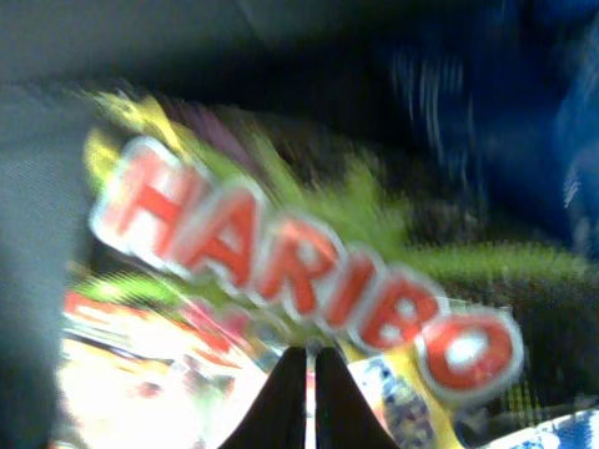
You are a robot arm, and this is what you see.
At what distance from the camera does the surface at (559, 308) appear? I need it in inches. 3.6 inches
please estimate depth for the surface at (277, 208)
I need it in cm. 9.4 centimetres
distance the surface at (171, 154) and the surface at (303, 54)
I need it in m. 0.041 metres
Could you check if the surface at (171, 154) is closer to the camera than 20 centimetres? Yep
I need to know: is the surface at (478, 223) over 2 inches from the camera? Yep
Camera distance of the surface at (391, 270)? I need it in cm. 9.2 centimetres
